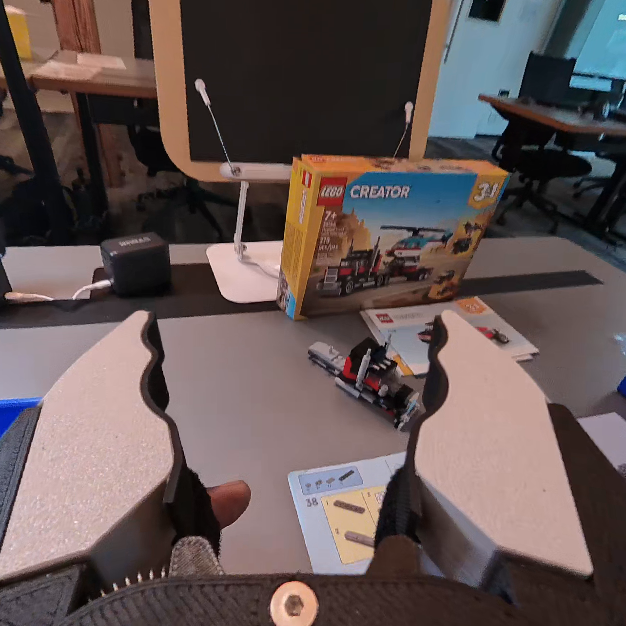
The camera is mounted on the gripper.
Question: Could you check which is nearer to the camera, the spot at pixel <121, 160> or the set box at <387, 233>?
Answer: the set box at <387, 233>

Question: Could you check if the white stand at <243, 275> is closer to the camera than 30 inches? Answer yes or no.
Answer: yes

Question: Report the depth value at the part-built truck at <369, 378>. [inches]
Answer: 15.5 inches

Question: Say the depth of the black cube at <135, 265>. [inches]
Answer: 19.1 inches

